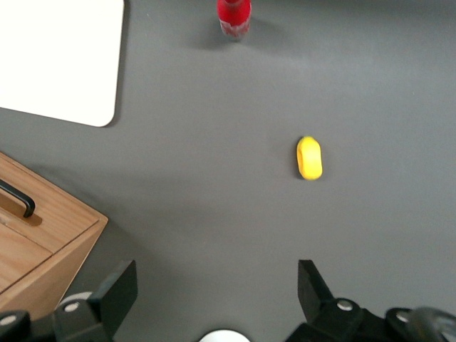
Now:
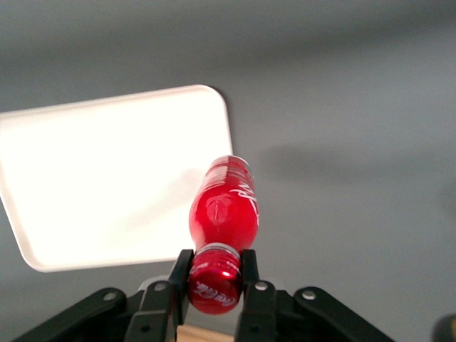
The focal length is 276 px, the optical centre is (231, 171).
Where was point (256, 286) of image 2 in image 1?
on the gripper
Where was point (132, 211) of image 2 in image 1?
[33, 69]
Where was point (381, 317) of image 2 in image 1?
[206, 224]
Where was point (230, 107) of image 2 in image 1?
[130, 11]
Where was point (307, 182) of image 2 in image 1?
[173, 91]
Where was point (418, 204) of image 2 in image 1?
[252, 137]
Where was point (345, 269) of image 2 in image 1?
[186, 174]
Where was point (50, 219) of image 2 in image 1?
out of view
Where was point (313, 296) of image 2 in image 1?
on the gripper
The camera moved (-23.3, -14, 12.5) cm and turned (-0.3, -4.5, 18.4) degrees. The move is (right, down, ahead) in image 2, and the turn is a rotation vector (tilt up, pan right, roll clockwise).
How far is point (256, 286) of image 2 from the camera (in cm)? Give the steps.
Same point in image 1: it moves with the camera, so can't triangulate
Depth: about 10.8 cm
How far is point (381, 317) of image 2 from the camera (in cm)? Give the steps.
Same point in image 1: (206, 224)
Lens distortion: small
Without the rotation = (206, 224) rotated by (0.3, 4.5, -18.4) degrees = (245, 224)
Disparity in x = 245 - 381 = -136 px
Pixels from centre = 245 - 231 = 14 px
Depth = (focal length * move right - pixels from centre * move ahead) / disparity = (276 * (-23.3) - 14 * 12.5) / (-136) = (-6430.8 - 175) / (-136) = -6605.8 / (-136) = 48.6 cm
